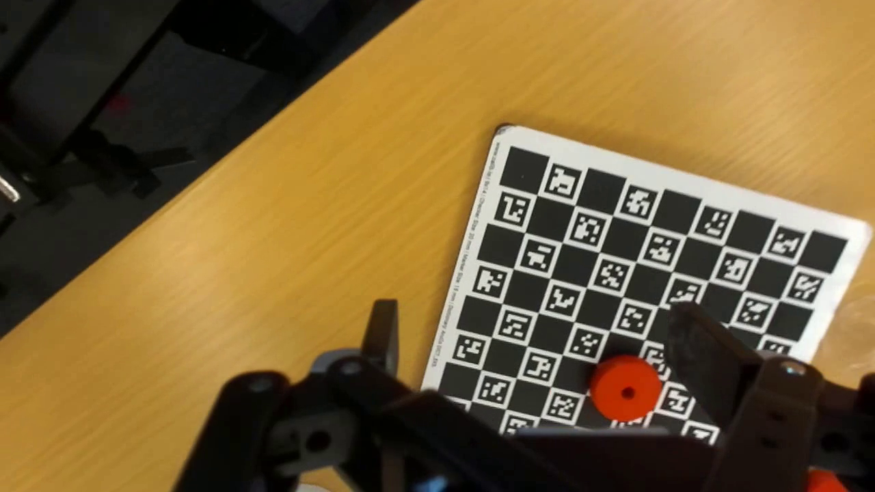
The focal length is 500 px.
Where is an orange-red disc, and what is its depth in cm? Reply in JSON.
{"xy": [624, 385], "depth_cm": 26.5}
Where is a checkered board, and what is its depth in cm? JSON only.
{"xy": [609, 236], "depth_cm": 25.6}
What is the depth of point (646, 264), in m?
0.259
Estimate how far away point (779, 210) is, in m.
0.252
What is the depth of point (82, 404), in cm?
27.6
